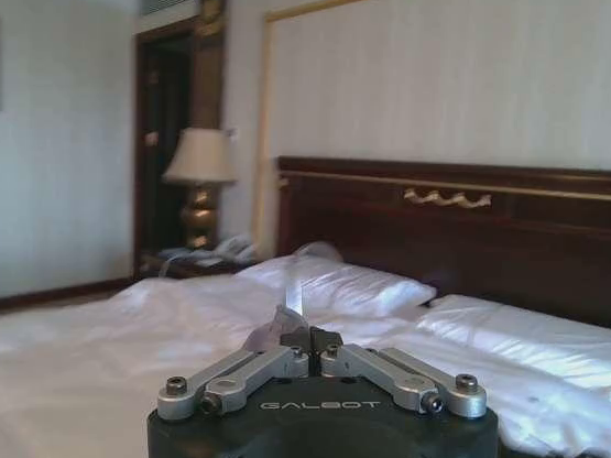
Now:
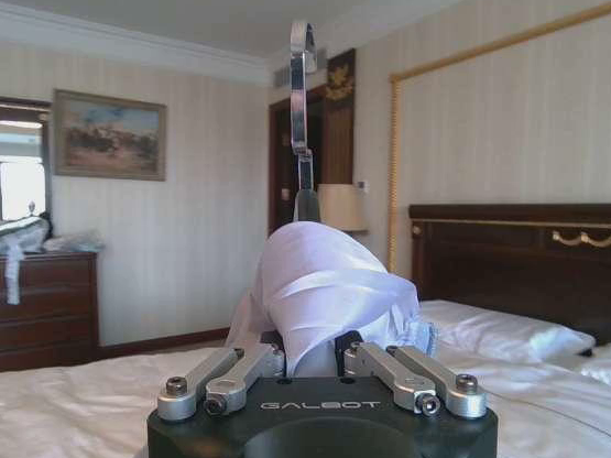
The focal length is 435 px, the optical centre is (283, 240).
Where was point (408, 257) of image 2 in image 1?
[276, 210]
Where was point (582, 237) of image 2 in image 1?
[434, 195]
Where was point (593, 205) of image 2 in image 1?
[443, 164]
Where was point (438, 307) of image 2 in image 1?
[302, 262]
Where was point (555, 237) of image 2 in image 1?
[409, 194]
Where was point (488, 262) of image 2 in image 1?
[348, 217]
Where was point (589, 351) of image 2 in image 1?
[428, 303]
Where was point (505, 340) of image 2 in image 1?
[358, 295]
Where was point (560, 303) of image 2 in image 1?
[409, 258]
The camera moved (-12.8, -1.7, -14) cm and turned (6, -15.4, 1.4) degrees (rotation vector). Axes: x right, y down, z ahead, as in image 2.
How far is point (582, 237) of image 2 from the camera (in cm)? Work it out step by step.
Match in image 1: (434, 195)
Lens distortion: small
Without the rotation = (434, 195) rotated by (-6, 15.4, -1.4) degrees = (580, 232)
Parallax in y = 232 − 237 = -5 px, too small to triangulate
Depth by eye ≈ 180.0 cm
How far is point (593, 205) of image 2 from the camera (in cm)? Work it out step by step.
Match in image 1: (443, 164)
Lens distortion: small
Without the rotation = (443, 164) rotated by (-6, 15.4, -1.4) degrees = (589, 197)
Parallax in y = 197 − 205 = -8 px, too small to triangulate
Depth by eye ≈ 176.2 cm
